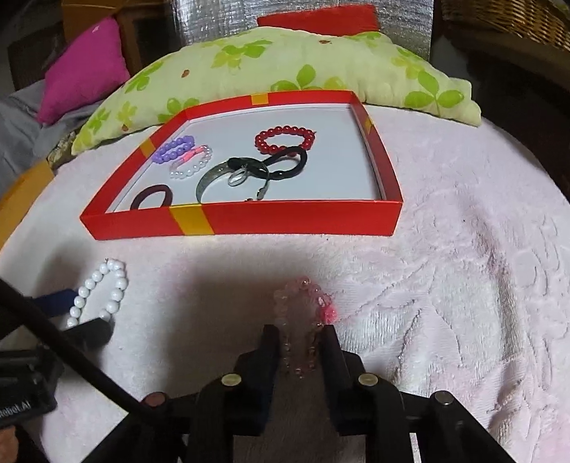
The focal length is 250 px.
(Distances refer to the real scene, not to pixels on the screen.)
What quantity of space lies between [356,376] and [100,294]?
186 millimetres

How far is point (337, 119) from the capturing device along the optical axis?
301mm

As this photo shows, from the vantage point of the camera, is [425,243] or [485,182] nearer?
[425,243]

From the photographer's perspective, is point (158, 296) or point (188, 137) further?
point (188, 137)

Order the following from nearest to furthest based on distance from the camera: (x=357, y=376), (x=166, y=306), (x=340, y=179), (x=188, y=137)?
(x=357, y=376) < (x=166, y=306) < (x=340, y=179) < (x=188, y=137)

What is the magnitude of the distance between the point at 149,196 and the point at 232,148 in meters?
0.103

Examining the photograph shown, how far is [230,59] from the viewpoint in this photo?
373 millimetres

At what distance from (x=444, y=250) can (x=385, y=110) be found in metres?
0.297

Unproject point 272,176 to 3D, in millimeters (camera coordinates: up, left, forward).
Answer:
(46, 11, 208)

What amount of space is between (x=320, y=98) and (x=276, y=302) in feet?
1.040

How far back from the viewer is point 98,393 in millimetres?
100

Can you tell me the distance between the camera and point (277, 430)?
0.088 m

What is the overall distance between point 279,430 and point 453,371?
0.308 feet

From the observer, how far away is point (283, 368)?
0.359ft

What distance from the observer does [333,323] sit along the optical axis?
0.403ft

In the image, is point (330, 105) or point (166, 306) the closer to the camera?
point (166, 306)

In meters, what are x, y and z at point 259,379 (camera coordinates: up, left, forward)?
(-0.048, 0.009, 0.072)

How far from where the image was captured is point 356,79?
0.343 m

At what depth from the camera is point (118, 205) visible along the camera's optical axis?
22.7cm

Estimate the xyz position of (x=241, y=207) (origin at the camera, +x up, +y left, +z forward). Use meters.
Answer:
(0.015, 0.027, 0.155)

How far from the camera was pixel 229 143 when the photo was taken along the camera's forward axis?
10.80 inches

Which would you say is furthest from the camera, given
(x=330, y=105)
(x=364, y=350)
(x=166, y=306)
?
(x=330, y=105)

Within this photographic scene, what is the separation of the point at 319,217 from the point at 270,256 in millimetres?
39
